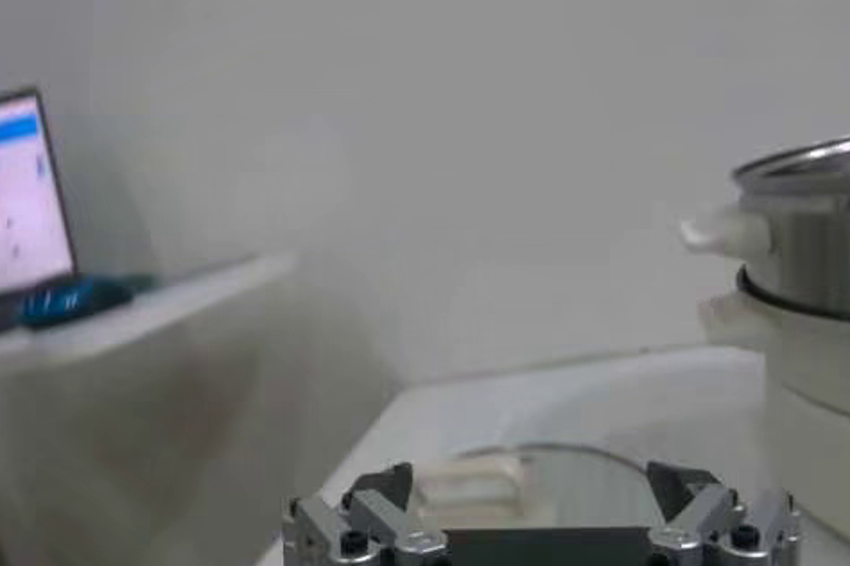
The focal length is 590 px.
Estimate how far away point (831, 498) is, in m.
0.344
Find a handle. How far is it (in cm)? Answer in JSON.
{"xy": [728, 231], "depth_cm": 34.8}
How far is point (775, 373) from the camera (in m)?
0.376
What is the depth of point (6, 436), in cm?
90.5
